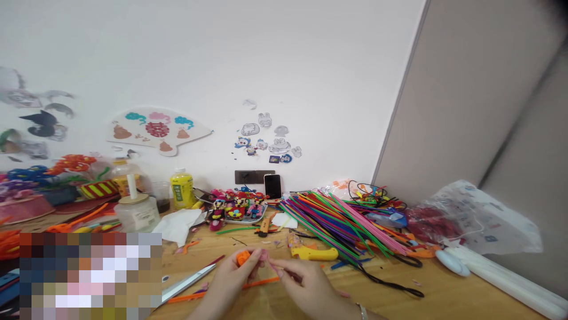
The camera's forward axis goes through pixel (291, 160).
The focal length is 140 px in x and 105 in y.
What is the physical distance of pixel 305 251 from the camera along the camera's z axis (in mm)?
347

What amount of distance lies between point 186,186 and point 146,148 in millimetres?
240

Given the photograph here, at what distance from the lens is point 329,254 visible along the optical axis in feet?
1.12

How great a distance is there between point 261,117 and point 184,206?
536 mm

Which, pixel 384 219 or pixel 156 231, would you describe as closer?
pixel 156 231

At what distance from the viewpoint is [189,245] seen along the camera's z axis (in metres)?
0.37

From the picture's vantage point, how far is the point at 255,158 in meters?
0.60

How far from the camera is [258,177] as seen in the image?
626mm

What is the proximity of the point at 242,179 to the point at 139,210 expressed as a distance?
31.1cm

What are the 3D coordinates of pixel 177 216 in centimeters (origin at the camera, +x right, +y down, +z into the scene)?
(-37.0, 24.3, 45.8)

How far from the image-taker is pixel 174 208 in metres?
0.53

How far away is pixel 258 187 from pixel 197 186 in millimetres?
260

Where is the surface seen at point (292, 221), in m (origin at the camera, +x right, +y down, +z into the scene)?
(0.000, 0.276, 0.471)

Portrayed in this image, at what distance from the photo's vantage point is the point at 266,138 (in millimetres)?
583

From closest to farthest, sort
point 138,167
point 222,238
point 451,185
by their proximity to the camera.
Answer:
point 222,238 → point 451,185 → point 138,167

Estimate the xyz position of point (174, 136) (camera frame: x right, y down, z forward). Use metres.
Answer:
(-0.433, -0.111, 0.520)

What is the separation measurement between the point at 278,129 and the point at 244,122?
0.451ft

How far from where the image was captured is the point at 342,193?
643mm

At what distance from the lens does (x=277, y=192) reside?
0.70 meters

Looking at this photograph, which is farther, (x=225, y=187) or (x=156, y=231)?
(x=225, y=187)

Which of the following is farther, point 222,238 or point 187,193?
point 187,193

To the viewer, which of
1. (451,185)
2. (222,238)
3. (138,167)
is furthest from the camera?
(138,167)

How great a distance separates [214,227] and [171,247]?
0.337 feet
